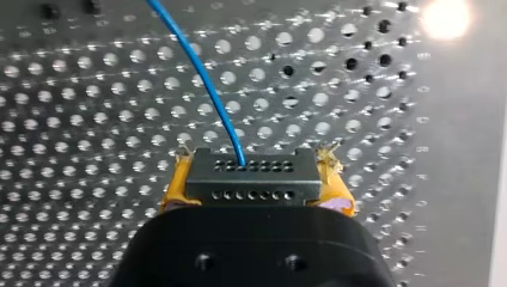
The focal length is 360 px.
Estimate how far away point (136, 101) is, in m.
0.26
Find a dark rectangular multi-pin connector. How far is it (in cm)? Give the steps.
Pixel: (279, 181)
Opposite edges: (187, 176), (319, 176)
Apparent size = 319 - 187 = 132 px
True size ≈ 4.1 cm
Depth = focal length · true size / apparent size = 360 · 4.1 / 132 = 11.2 cm
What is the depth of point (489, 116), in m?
0.24
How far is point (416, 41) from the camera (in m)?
0.24
